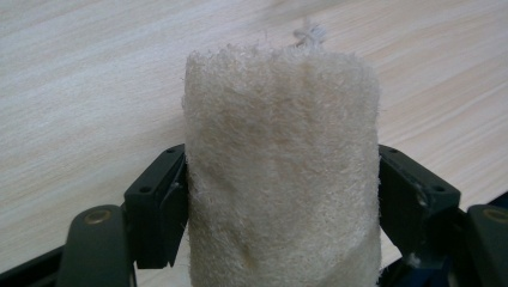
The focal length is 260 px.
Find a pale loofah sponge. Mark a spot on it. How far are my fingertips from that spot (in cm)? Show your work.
Where the fingertips would meet: pixel (277, 158), depth ≈ 11.2 cm
Pale loofah sponge: pixel (280, 104), depth ≈ 6.6 cm
Ahead = object depth - fingertip depth = 6.6 - 11.2 = -4.6 cm
Right of the fingertips ≈ -0.4 cm
Down from the fingertips ≈ -1.6 cm
Straight-line distance = sqrt(ahead^2 + right^2 + down^2) = sqrt((-4.6)^2 + (-0.4)^2 + (-1.6)^2) = 4.9 cm
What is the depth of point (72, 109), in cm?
12.4
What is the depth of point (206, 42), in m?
0.137
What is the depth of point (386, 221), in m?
0.084
